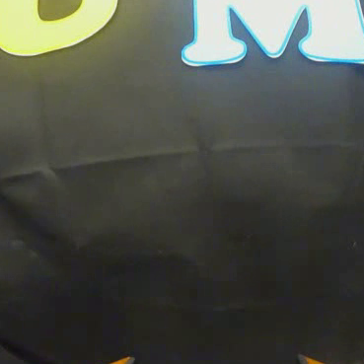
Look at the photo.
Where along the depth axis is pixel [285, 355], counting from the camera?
29.3in
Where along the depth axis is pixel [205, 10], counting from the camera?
20.5in
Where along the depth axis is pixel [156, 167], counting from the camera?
24.3in
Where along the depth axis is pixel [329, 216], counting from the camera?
24.1in
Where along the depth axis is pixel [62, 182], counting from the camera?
25.4in
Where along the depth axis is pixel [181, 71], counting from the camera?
22.2in
